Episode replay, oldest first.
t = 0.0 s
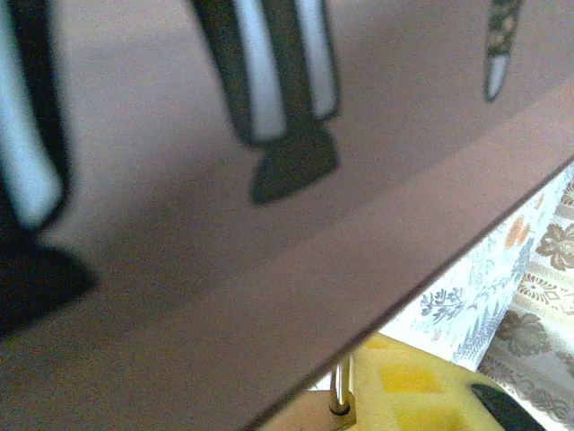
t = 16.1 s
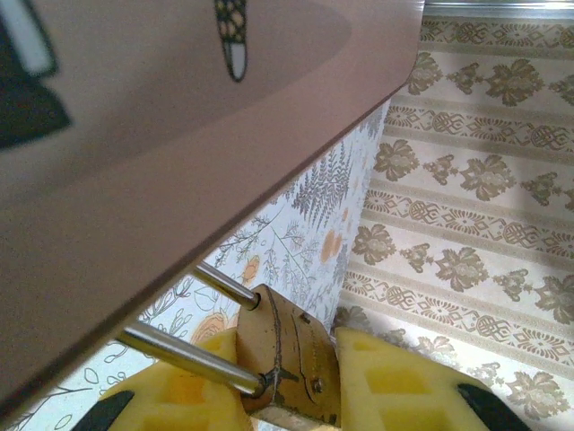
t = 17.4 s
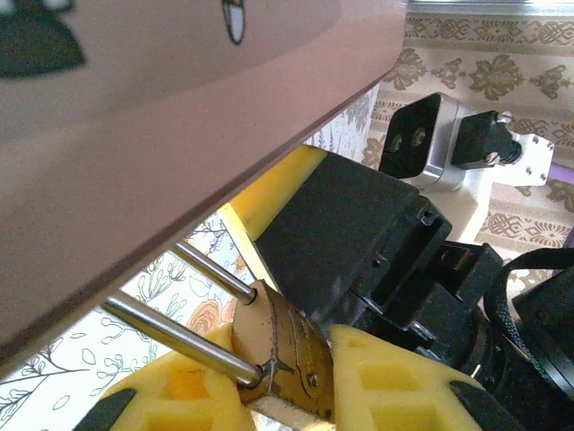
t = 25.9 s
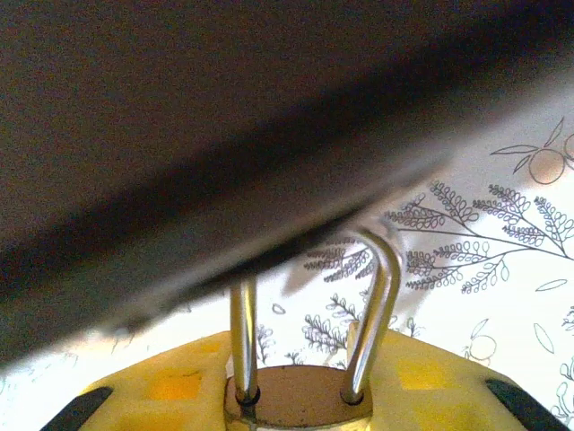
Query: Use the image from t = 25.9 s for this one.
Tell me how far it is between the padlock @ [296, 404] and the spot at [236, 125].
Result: About 63 millimetres, straight-line.
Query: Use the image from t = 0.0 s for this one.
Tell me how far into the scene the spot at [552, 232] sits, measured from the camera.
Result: 495 millimetres from the camera.
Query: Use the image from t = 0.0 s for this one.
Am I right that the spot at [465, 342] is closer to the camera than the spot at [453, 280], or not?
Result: No.
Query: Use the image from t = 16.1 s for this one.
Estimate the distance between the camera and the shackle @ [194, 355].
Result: 61 millimetres.
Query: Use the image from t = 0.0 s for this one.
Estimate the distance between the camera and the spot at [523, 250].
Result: That's 417 millimetres.
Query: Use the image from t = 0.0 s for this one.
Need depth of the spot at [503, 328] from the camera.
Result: About 524 millimetres.
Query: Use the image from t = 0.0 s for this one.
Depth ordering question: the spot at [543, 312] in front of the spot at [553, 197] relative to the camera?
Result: No.
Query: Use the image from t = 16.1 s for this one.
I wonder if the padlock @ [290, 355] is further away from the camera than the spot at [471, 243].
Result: No.
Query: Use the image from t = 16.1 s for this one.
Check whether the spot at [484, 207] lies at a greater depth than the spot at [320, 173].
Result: Yes.
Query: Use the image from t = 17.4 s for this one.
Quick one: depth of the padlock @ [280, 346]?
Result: That's 77 millimetres.
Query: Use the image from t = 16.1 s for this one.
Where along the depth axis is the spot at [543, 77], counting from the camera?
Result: Approximately 490 millimetres.
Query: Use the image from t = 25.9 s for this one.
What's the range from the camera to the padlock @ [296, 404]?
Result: 67 millimetres from the camera.
